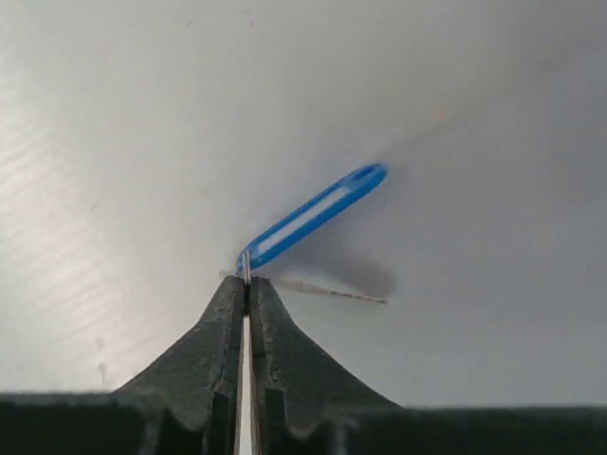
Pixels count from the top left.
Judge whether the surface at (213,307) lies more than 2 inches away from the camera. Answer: Yes
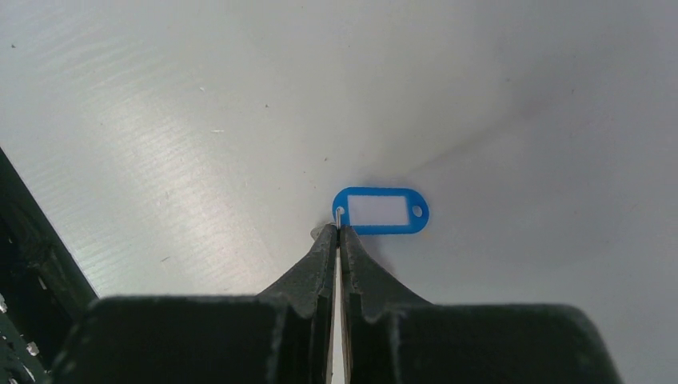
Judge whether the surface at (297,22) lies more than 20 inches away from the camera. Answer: No
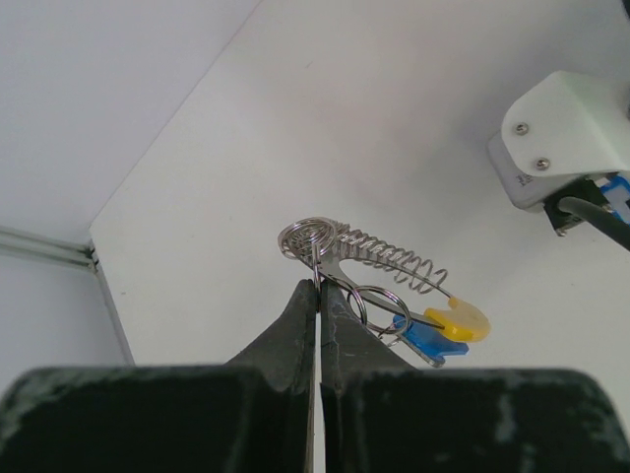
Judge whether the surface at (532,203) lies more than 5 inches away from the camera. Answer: Yes
